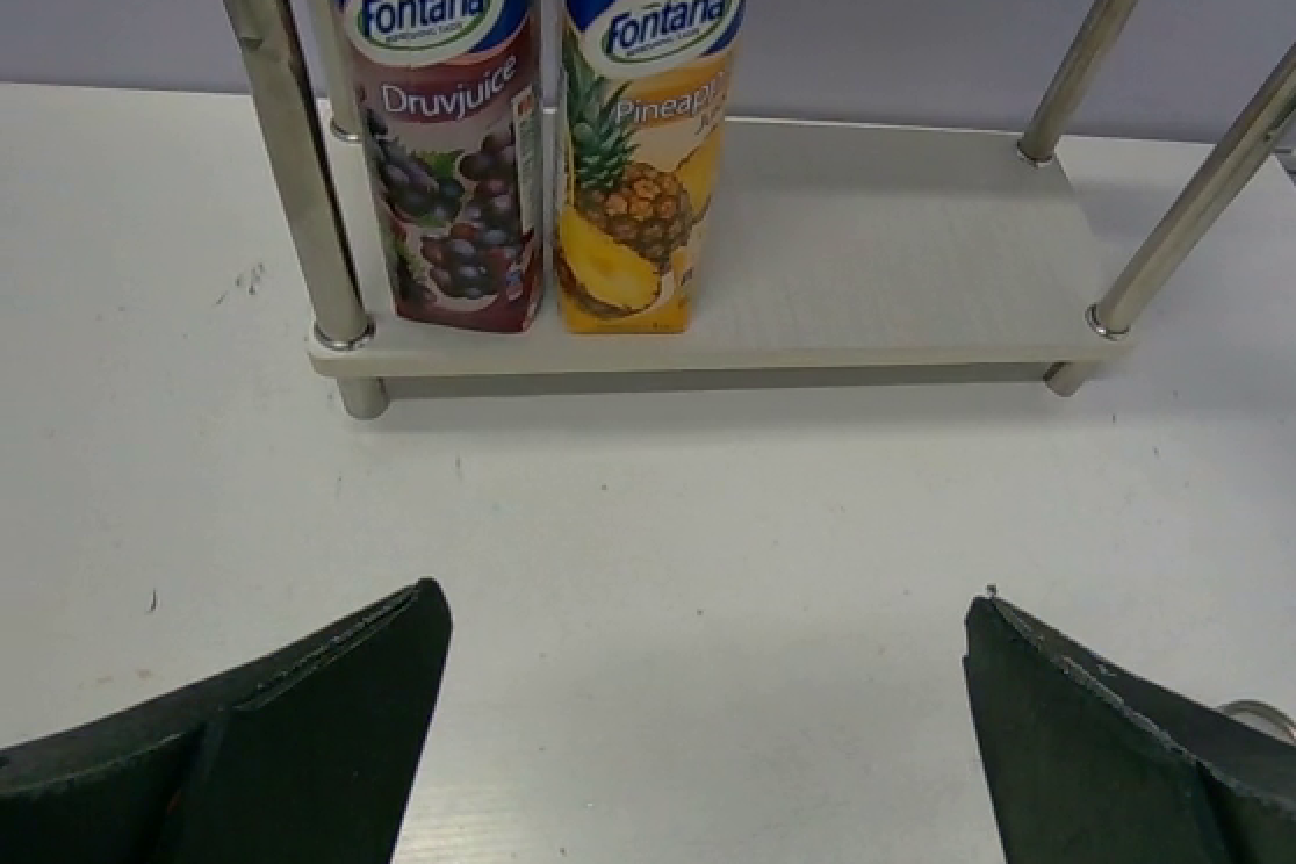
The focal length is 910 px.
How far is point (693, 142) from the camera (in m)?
0.399
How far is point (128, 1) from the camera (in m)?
0.572
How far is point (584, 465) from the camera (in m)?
0.537
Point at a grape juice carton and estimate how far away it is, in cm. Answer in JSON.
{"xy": [435, 17], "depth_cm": 33.0}
